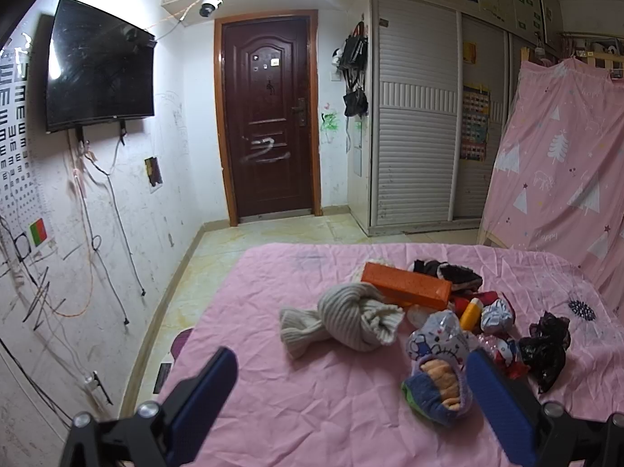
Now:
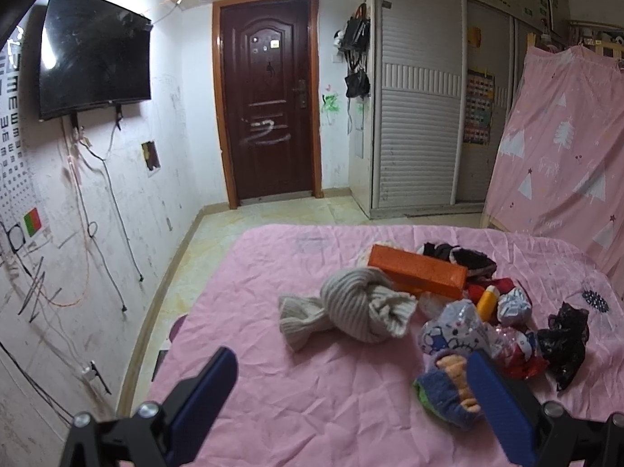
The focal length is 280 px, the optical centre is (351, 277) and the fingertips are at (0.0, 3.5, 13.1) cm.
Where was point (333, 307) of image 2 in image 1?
[329, 319]
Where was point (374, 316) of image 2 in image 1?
[366, 326]
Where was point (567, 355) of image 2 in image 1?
[548, 360]
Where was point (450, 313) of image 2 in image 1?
[432, 323]
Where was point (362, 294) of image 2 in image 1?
[355, 307]
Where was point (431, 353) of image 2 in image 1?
[417, 358]
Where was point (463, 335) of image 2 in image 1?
[444, 342]
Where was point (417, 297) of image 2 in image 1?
[405, 309]
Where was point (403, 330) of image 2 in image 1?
[391, 338]
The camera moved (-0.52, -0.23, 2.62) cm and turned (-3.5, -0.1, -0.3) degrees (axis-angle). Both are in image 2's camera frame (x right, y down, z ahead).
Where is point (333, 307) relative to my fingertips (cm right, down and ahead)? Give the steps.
Match in image 1: (329, 319)
Lens distortion: small
With the camera's turn undone = (329, 319) rotated by (3.5, 0.1, 0.3) degrees = (329, 302)
Disparity in y = 302 - 307 = -5 px, too small to triangulate
Depth: about 21.9 cm
Right of the camera = (x - centre x) * depth / focal length = (333 - 351) * 21.9 / 280 = -1.4 cm
Down from the camera = (y - centre y) * depth / focal length = (307 - 277) * 21.9 / 280 = 2.3 cm
Offset = (right, down, depth) - fingertips = (-1.4, 2.3, 21.9) - (0.0, 3.5, 13.1) = (-1.4, -1.2, 8.8) cm
If I closed now, would that point be between the fingertips? no
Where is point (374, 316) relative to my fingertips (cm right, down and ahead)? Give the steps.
Match in image 1: (366, 326)
Lens distortion: small
With the camera's turn undone = (366, 326) rotated by (3.5, 0.1, 0.3) degrees = (366, 309)
Disparity in x = 366 - 374 = -8 px, too small to triangulate
Depth: about 21.5 cm
Right of the camera = (x - centre x) * depth / focal length = (374 - 351) * 21.5 / 280 = 1.8 cm
Down from the camera = (y - centre y) * depth / focal length = (316 - 277) * 21.5 / 280 = 3.0 cm
Offset = (right, down, depth) - fingertips = (1.8, 3.0, 21.5) - (0.0, 3.5, 13.1) = (1.8, -0.5, 8.4) cm
If I closed now, would that point be between the fingertips? no
